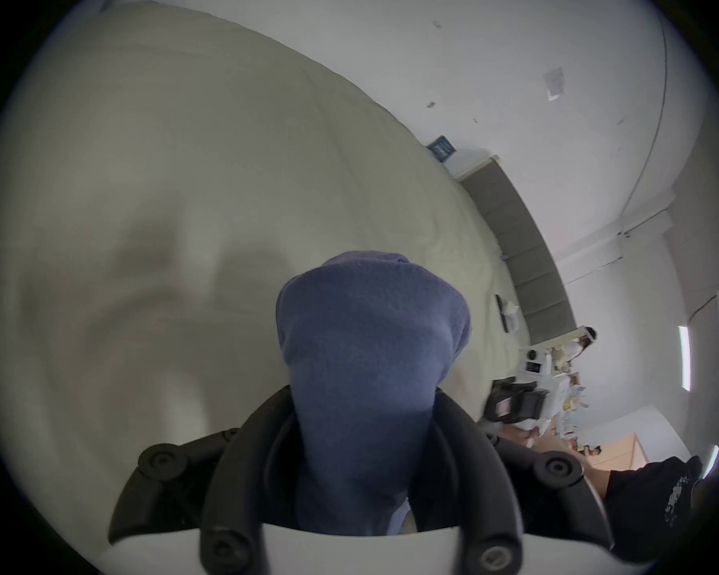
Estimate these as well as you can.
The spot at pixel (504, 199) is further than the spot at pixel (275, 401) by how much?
1008mm more distance.
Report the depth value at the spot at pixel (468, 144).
Depth: 1112mm.
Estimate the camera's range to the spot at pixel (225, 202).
Roughly 162mm from the viewpoint.
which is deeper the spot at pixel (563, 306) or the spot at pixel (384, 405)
My answer is the spot at pixel (563, 306).
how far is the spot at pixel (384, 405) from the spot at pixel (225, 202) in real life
Close to 190mm.
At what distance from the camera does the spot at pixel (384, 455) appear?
66mm or so.
